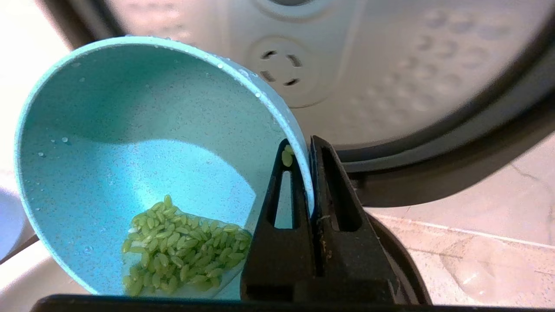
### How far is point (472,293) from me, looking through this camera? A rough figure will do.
About 37 centimeters.

